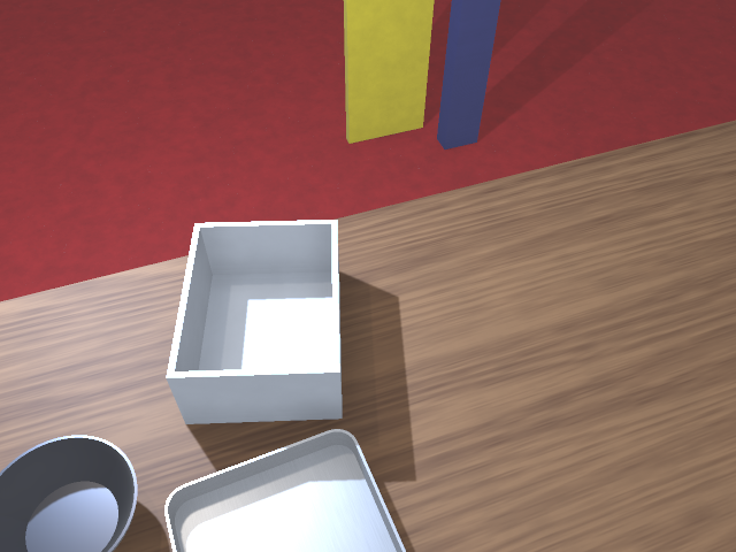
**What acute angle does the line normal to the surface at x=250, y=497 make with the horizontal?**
approx. 90 degrees

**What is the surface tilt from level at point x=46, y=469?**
approx. 56 degrees

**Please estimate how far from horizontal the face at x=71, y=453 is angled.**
approx. 59 degrees

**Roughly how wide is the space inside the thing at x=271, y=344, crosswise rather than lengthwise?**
approx. 0.146 metres

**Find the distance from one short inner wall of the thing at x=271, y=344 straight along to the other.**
approx. 0.188 metres

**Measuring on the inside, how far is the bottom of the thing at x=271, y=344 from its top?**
approx. 0.081 metres

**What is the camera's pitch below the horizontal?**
approx. 49 degrees

